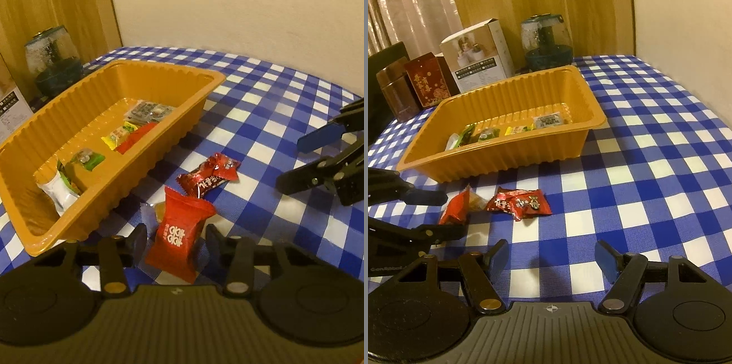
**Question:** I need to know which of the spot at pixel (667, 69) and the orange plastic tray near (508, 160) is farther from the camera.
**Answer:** The spot at pixel (667, 69).

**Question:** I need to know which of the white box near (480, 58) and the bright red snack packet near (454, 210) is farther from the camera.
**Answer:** The white box.

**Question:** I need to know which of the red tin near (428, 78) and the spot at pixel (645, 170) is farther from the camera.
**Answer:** The red tin near (428, 78).

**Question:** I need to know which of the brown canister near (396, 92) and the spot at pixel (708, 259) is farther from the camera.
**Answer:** The brown canister near (396, 92).

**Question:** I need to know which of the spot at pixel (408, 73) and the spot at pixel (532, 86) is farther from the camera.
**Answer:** The spot at pixel (408, 73).

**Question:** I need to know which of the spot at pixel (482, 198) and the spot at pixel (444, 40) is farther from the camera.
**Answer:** The spot at pixel (444, 40).

